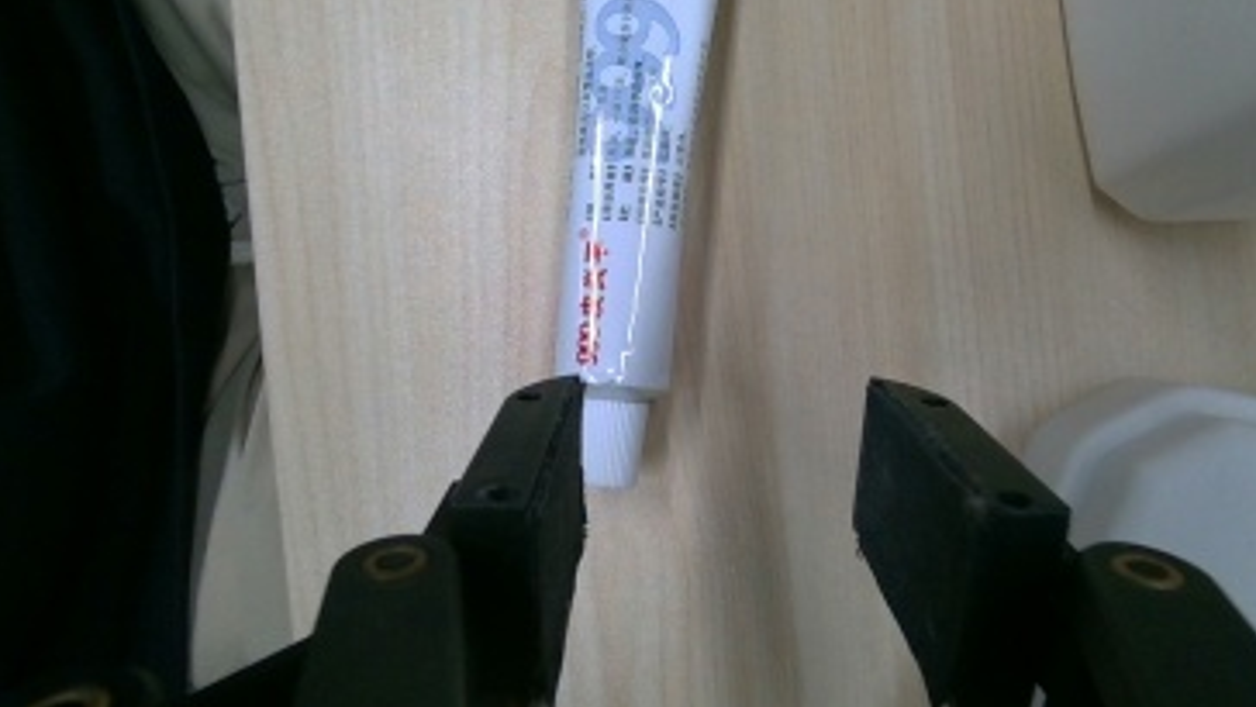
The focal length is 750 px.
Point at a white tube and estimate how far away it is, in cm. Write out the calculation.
Location: (646, 1)
Opposite edges: (569, 220), (683, 228)
Size in pixels = √((683 − 569)² + (228 − 220)²) = 114 px
Physical size ≈ 2.1 cm
Distance from the camera = focal length × physical size / size in pixels = 750 × 2.1 / 114 = 13.8 cm
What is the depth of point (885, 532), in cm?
9.1
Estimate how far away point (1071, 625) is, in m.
0.065
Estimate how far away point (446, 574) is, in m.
0.066
